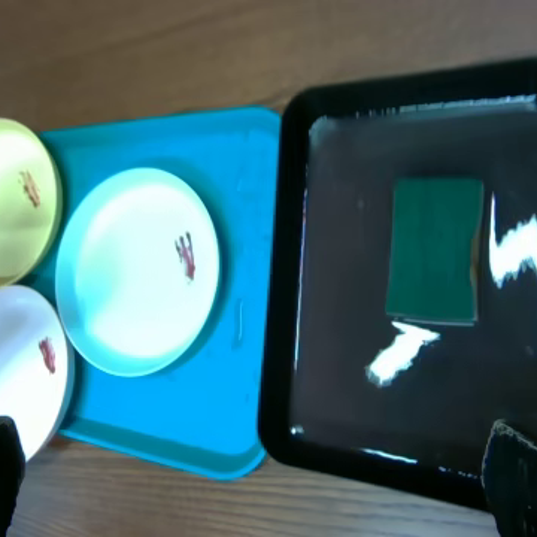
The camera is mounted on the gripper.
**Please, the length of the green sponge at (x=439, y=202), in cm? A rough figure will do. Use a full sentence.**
Lengthwise, the green sponge at (x=439, y=202) comes in at around 9 cm.

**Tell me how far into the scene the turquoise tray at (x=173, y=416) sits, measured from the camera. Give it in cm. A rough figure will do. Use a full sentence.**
The turquoise tray at (x=173, y=416) lies at roughly 42 cm from the camera.

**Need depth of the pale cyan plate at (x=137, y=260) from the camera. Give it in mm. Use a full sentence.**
In camera coordinates, the pale cyan plate at (x=137, y=260) has a depth of 452 mm.

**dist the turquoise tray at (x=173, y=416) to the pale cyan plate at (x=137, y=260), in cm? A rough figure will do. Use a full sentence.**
In the real scene, the turquoise tray at (x=173, y=416) and the pale cyan plate at (x=137, y=260) are separated by 15 cm, point to point.

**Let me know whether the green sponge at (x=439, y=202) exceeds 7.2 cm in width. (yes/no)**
No

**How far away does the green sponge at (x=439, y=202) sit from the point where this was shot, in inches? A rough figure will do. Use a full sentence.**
From where the picture was taken, the green sponge at (x=439, y=202) is about 12 in away.

